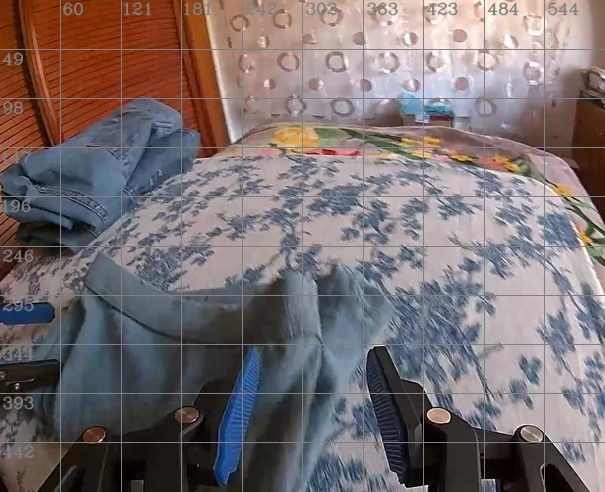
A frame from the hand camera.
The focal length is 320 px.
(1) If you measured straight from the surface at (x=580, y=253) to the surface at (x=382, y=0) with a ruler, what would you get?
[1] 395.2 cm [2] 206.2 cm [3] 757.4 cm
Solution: 2
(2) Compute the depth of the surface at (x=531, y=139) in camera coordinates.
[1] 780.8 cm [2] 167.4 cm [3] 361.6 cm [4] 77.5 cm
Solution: 2
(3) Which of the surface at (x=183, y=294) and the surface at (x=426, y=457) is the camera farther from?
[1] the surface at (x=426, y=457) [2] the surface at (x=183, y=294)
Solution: 2
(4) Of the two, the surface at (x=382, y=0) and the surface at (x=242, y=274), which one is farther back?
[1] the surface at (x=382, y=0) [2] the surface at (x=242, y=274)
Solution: 1
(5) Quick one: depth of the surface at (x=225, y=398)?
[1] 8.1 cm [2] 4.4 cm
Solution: 1
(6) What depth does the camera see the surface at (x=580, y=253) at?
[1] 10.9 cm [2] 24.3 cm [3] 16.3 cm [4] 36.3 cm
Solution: 2
